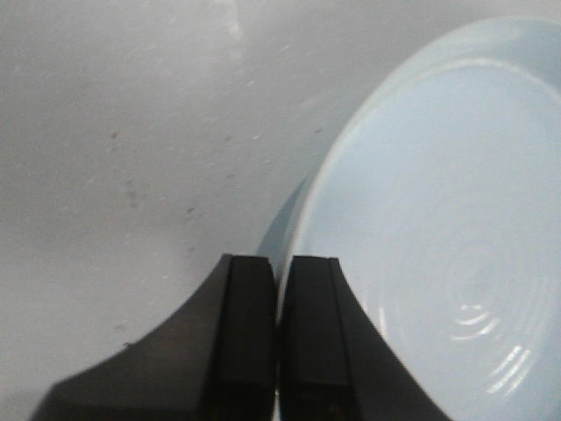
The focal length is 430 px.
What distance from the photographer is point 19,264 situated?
0.144m

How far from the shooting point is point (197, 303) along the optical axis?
8.9 cm

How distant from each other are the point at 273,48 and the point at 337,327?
0.109 meters

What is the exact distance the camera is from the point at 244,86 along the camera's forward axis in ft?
0.516

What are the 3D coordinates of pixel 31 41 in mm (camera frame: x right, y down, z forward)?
(-80, -48, 139)

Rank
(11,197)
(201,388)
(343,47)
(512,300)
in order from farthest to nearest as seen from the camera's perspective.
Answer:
(512,300) → (343,47) → (11,197) → (201,388)

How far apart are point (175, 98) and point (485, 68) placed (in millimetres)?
117

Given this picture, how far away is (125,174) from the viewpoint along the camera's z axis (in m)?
0.150

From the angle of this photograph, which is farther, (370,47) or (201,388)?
(370,47)

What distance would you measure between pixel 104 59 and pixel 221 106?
41 millimetres

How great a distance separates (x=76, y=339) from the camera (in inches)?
5.95

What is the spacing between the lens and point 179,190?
15.5 cm

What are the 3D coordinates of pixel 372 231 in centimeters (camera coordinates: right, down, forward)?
(3.3, 1.5, 15.9)

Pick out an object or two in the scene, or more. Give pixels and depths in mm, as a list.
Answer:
- pale blue plate [438,228]: 169 mm

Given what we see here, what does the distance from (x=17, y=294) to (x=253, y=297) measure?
96mm

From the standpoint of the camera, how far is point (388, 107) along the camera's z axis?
0.155 m

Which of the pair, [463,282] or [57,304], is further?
[463,282]

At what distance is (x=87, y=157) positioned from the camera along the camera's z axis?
14.6cm
